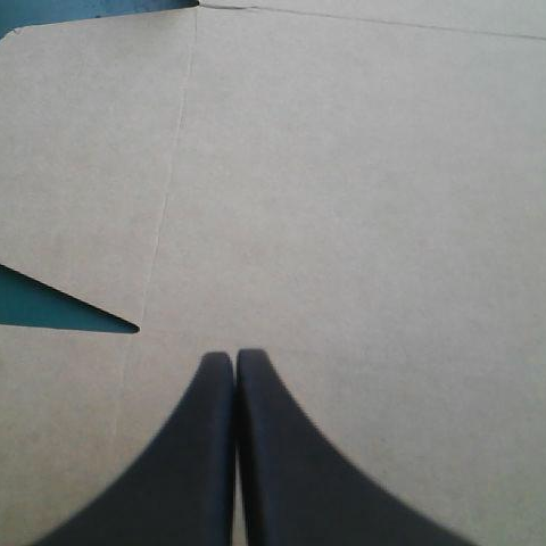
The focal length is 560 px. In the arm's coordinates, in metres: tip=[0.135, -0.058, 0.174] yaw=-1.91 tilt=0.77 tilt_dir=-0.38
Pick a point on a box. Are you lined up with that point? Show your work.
Box: at (347, 205)
Spot straight below the gripper: (224, 435)
Gap right in the image ≈ 0.058 m
Gap up in the image ≈ 0.098 m
Image right, in the arm's axes = (cos(yaw), sin(yaw)) = (cos(-1.91), sin(-1.91)) = (-0.333, -0.943)
Image up, in the arm's axes = (-sin(yaw), cos(yaw)) = (0.943, -0.333)
Move = gap right * image right + gap up * image up = 0.058 * (-0.333, -0.943) + 0.098 * (0.943, -0.333) = (0.073, -0.087) m
New position = tip + move = (0.135, -0.058) + (0.073, -0.087) = (0.208, -0.145) m
Length of the move = sqrt(0.073^2 + (-0.087)^2) = 0.114 m
Lined up (within 0.02 m)? 0.114 >= 0.02, so no
